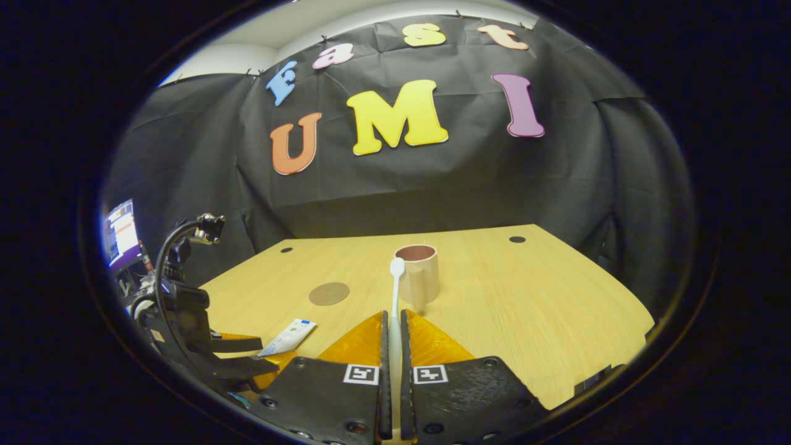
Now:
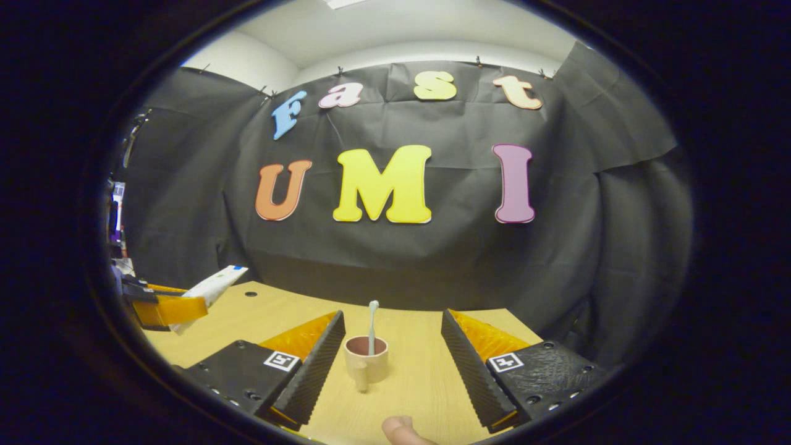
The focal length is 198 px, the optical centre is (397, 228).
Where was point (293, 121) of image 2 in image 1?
[290, 86]
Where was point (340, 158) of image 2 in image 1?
[349, 102]
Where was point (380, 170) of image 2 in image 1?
[391, 104]
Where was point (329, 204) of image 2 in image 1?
[347, 142]
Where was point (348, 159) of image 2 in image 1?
[357, 101]
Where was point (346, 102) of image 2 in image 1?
[340, 59]
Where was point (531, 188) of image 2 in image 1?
[536, 108]
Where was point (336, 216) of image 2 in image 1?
[356, 151]
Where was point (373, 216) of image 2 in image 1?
[393, 143]
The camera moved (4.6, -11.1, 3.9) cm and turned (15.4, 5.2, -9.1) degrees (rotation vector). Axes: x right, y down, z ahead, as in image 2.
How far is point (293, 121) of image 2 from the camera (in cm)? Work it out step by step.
Match in image 1: (290, 86)
Lens distortion: too large to triangulate
Estimated depth ≈ 81.3 cm
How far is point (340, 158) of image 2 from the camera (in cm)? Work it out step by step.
Match in image 1: (349, 102)
Lens distortion: too large to triangulate
Estimated depth ≈ 72.6 cm
